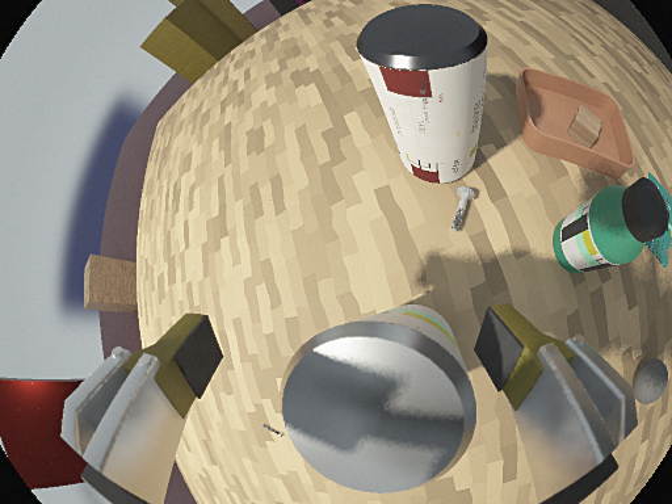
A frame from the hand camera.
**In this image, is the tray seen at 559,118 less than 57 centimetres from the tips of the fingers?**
yes

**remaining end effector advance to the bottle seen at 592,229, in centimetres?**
1.7 centimetres

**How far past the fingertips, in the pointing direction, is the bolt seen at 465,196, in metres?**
0.101 metres

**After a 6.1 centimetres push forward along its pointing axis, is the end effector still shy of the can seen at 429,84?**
no

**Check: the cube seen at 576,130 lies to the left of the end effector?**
no

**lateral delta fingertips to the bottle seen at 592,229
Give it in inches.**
5.5 inches right

